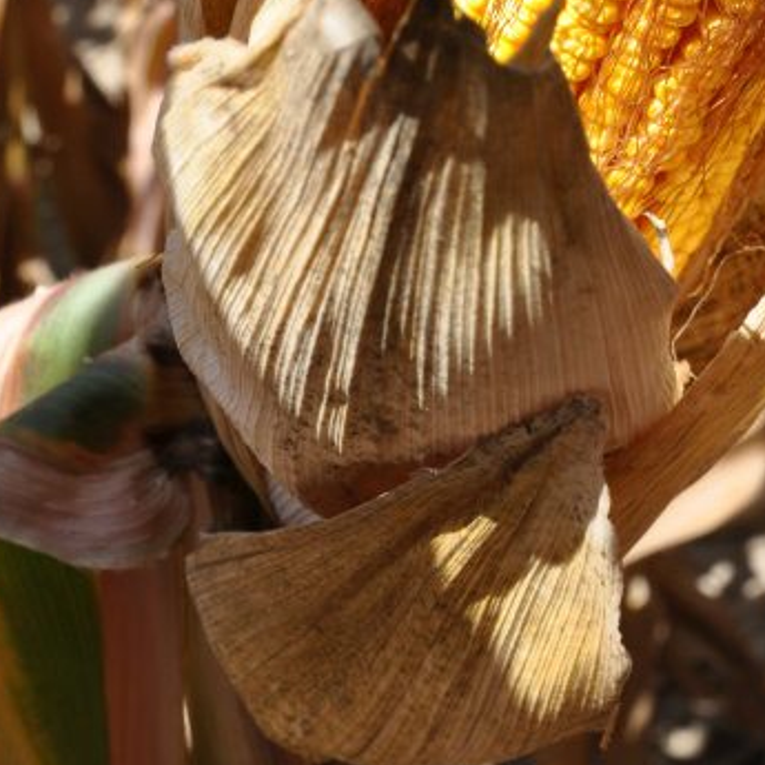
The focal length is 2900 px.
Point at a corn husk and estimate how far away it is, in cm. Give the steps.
Location: (393, 240)
Edge pixels: (220, 41), (610, 444)
Size in the image = sqrt((610 - 220)**2 + (444 - 41)**2) = 561 px
Physical size ~ 6.7 cm
Depth = focal length * physical size / size in the image = 2900 * 6.7 / 561 = 34.6 cm
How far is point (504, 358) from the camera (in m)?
0.35
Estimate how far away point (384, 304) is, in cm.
34.7
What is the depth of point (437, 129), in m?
0.34
